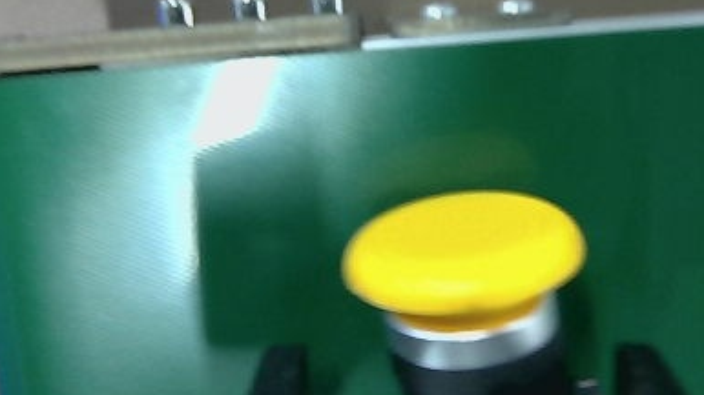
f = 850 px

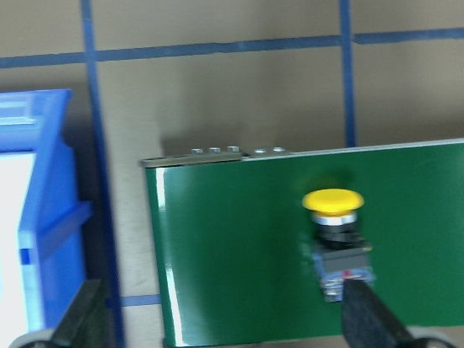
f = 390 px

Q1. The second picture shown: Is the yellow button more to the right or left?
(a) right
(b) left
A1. a

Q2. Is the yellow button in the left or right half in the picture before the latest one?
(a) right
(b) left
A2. a

